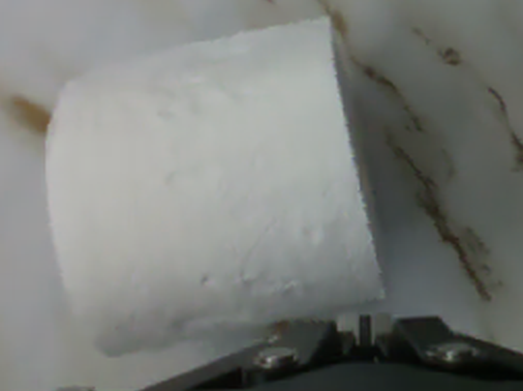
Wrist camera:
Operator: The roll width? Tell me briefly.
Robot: The roll has a width of 4.1 inches.
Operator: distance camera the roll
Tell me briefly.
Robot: The camera sees the roll at a depth of 12.6 inches.
